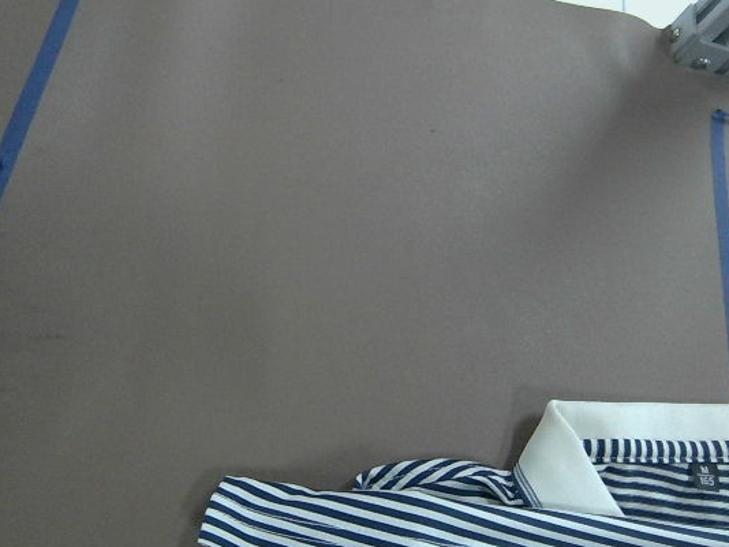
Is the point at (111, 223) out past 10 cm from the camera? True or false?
True.
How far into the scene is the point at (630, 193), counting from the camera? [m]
0.381 m.
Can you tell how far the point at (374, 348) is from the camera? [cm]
31.1 cm.
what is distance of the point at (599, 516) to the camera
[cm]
29.3 cm.
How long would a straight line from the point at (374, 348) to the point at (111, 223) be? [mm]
141 mm.
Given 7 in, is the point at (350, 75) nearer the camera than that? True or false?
False.
